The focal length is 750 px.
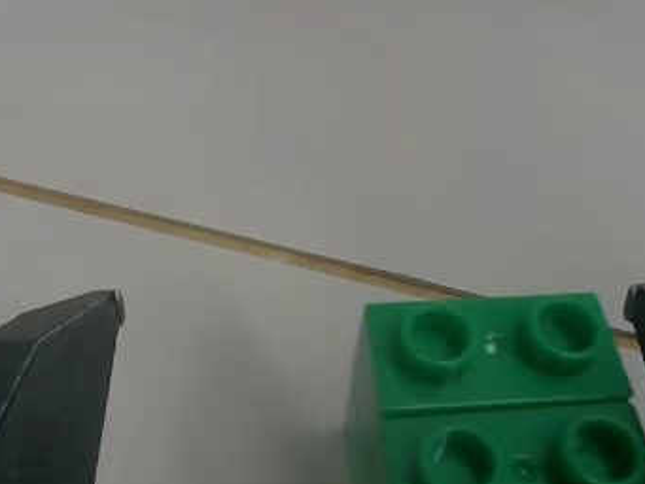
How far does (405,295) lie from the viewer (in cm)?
13.8

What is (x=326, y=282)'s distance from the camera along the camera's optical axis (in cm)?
14.0

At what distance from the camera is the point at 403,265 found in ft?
0.47

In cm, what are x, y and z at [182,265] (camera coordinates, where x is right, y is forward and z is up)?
(-2.7, 14.1, -0.5)

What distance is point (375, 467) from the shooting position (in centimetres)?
9.4

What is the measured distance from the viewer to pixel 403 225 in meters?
0.15

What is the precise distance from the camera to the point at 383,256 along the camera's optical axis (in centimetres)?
14.3

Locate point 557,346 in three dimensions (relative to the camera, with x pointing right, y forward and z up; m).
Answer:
(0.029, 0.094, -0.013)

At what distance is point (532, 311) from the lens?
96mm

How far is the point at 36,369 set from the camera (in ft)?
0.23

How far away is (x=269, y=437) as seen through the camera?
11.8cm

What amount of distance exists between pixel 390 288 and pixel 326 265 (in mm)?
13

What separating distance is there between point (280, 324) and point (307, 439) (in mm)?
23

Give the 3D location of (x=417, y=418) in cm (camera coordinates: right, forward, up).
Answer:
(1.2, 9.2, -2.2)

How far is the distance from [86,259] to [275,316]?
0.04 m
